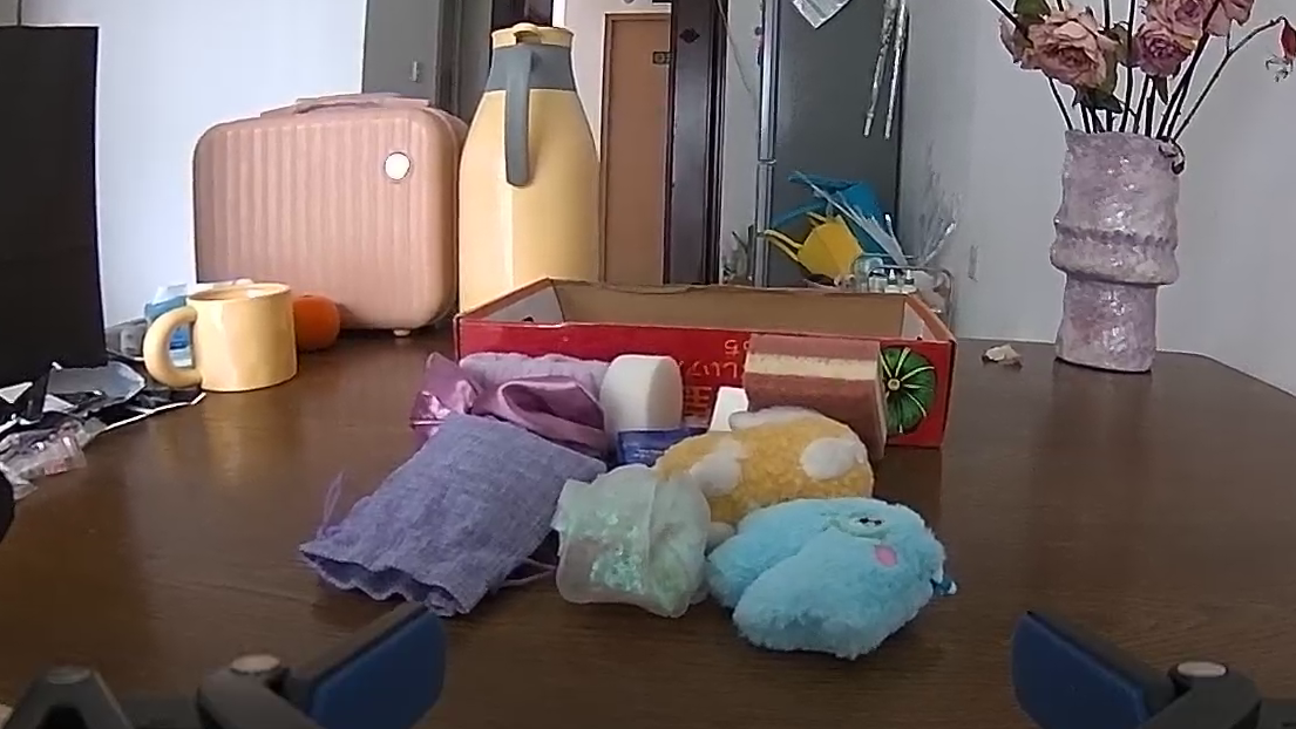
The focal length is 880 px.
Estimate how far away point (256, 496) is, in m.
0.436
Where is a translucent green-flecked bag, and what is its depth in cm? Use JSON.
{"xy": [631, 542], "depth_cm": 33.0}
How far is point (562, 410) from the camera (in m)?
0.477
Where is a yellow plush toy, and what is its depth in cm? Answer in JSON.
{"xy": [778, 460], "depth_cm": 38.8}
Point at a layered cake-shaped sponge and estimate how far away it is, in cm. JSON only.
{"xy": [813, 389], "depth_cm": 46.3}
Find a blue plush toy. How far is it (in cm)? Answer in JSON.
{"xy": [825, 577], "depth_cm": 31.4}
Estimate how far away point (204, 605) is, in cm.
31.5
